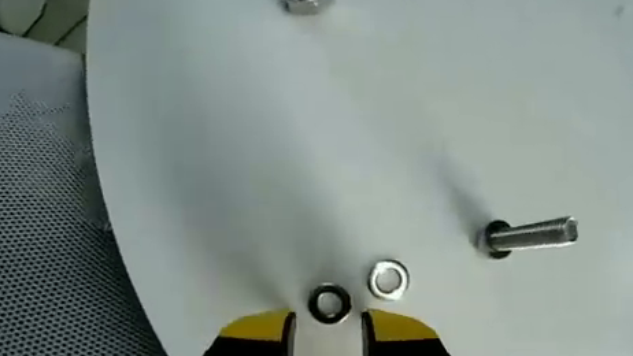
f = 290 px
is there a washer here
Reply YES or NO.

YES

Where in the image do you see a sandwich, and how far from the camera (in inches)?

not in view

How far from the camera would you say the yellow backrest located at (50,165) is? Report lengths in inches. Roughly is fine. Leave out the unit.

yellow backrest not found

